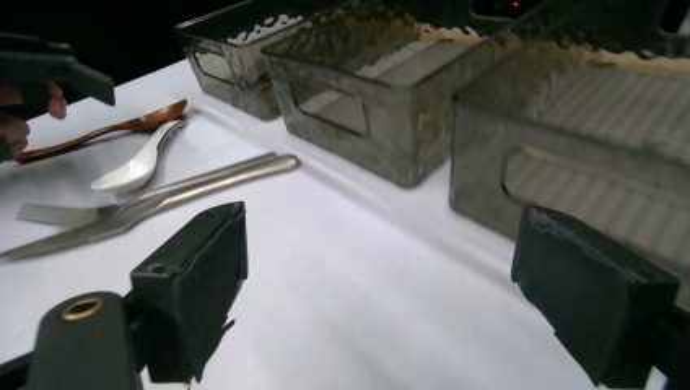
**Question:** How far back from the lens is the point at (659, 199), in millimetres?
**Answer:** The camera is 137 mm from the point at (659, 199).

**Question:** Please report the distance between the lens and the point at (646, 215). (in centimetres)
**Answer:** 14.4 cm from the camera.

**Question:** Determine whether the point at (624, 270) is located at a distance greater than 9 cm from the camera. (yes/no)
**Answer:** no

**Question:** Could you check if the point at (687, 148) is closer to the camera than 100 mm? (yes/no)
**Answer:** no

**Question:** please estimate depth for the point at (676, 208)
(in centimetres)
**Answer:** It's roughly 13.5 cm from the lens.

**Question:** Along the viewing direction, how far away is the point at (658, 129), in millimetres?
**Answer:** That's 248 mm.

